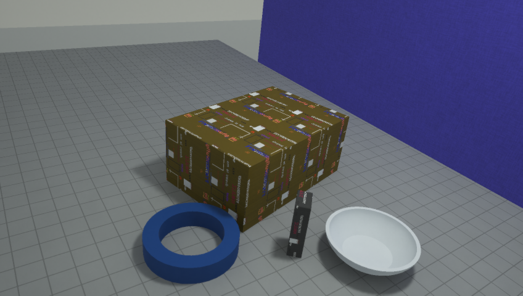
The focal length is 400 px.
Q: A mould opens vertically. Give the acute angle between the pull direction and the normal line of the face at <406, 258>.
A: 50°.
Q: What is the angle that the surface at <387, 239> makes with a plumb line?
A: 49°.
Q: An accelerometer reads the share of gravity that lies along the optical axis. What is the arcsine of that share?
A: 29°.
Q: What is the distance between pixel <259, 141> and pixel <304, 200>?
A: 10.5cm.
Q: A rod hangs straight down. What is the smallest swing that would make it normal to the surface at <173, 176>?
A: 90°.
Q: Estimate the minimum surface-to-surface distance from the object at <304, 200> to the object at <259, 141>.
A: 4.7cm.
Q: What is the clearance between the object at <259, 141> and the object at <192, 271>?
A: 0.7cm.
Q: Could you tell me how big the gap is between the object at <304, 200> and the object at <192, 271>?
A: 5.8cm.
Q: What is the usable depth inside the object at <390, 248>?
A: 2.7cm.
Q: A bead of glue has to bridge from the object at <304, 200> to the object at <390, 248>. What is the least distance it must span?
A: 2.3cm.
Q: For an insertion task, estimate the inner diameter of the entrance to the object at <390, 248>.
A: 10.4cm.
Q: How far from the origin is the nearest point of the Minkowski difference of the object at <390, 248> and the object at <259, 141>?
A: 7.5cm.
